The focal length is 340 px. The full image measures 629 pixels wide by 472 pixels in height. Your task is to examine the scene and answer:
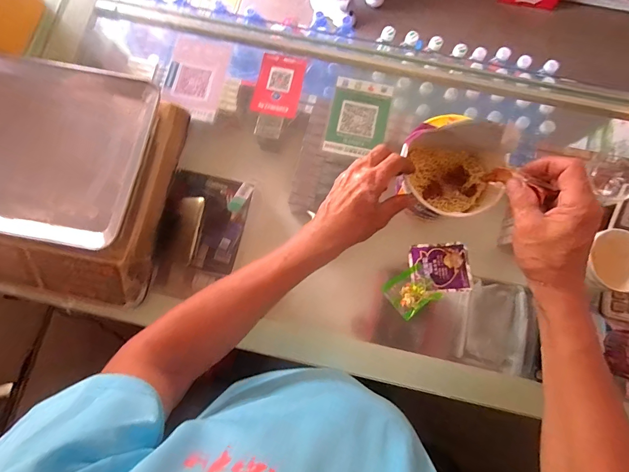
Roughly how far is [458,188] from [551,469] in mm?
324

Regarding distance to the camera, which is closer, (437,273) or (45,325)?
(437,273)

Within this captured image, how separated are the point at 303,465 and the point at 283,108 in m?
0.515

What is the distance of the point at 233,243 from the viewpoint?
722 mm

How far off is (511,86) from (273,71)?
24.34 inches

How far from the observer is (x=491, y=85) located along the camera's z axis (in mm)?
863

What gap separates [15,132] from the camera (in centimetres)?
53.0

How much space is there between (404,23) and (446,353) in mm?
1613

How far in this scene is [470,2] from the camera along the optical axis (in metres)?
1.601

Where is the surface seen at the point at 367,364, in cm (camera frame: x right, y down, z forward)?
(9.6, 23.3, 61.3)

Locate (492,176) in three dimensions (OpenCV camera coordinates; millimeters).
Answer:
(205, -69, 390)

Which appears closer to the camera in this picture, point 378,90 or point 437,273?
point 437,273

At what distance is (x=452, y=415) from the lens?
1097 millimetres

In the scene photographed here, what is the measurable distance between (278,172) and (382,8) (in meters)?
1.296

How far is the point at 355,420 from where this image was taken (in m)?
0.325

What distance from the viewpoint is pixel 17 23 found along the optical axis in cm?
59.2

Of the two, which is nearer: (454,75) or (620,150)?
(454,75)

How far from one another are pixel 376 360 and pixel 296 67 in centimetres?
53.9

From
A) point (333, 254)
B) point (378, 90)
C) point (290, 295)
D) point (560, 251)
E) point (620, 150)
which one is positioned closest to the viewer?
point (560, 251)

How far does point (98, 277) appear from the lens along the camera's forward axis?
1.516 ft

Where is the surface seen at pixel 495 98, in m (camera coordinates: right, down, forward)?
(0.468, -0.354, 0.875)

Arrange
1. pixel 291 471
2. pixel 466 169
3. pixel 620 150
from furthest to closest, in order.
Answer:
pixel 620 150
pixel 466 169
pixel 291 471

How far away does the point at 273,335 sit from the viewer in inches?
25.70
